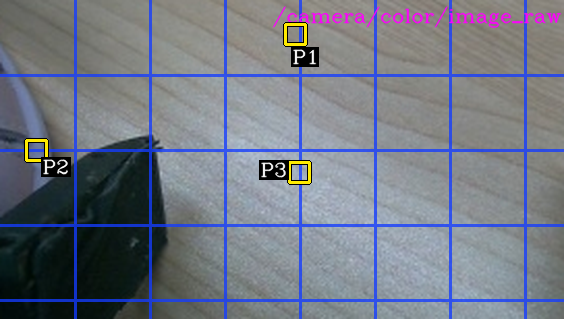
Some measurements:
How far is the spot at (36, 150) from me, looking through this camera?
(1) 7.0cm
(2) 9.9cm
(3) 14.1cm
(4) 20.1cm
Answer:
2
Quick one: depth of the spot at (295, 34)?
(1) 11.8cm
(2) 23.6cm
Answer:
1
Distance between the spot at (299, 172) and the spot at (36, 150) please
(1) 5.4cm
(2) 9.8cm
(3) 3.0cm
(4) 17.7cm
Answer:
1
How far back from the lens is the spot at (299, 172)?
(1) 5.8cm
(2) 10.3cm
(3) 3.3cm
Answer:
2
